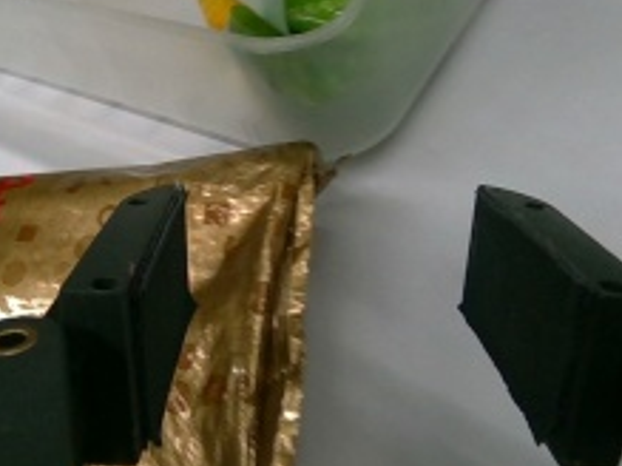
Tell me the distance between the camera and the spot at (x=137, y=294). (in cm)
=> 7.3 cm.
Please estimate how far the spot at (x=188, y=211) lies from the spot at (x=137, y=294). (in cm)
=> 6.6 cm.
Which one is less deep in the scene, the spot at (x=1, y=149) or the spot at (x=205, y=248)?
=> The spot at (x=205, y=248).
